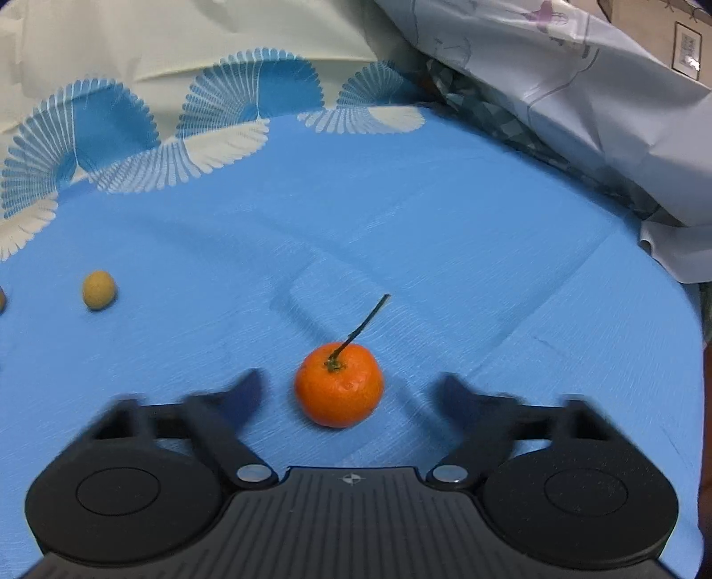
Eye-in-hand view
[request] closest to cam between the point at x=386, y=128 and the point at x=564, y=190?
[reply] point at x=564, y=190
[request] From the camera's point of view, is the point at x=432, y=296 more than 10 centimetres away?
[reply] yes
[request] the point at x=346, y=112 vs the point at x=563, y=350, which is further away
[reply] point at x=346, y=112
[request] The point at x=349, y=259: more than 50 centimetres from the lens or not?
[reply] no
